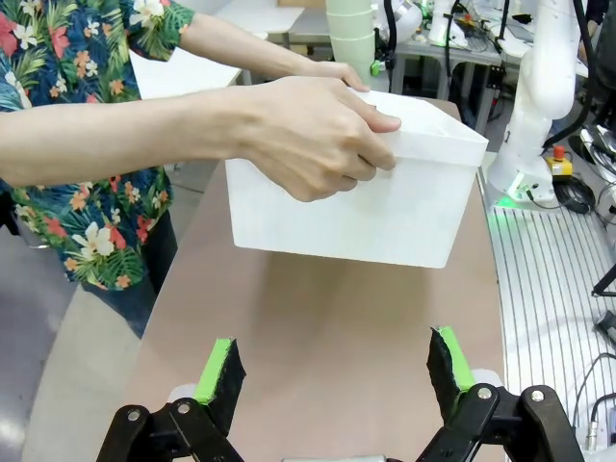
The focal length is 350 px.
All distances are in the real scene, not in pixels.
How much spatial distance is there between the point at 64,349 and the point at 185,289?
1.46m

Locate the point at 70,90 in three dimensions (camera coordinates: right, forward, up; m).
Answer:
(-0.351, 0.397, 0.215)

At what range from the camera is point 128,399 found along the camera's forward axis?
1.545 ft

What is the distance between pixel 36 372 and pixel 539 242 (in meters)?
2.27

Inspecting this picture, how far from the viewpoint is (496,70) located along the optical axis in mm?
1622

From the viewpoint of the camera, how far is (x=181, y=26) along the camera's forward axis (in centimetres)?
53.1

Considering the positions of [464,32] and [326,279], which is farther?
[464,32]

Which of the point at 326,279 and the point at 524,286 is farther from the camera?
the point at 524,286

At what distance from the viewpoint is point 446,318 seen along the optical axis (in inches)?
21.16

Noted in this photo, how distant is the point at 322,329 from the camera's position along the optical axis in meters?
0.54

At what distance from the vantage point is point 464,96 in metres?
2.10

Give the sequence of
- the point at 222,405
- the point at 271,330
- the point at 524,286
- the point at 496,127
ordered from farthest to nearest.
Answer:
1. the point at 496,127
2. the point at 524,286
3. the point at 271,330
4. the point at 222,405

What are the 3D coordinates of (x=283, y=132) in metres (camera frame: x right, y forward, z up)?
(-0.018, 0.242, 0.075)

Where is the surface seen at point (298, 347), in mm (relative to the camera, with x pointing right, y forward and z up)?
(-16, 523, -172)

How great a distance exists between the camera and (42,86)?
35.1 cm

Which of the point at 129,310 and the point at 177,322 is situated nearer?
the point at 177,322

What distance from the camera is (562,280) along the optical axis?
70.8 cm

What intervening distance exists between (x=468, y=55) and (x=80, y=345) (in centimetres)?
259.0

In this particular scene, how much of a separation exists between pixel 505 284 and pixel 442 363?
0.73 metres

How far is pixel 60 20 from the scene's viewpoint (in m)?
0.33

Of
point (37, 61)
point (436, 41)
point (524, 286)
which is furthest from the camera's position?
point (436, 41)

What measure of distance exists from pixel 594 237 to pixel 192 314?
1064mm

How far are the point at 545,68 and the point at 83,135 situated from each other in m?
0.82
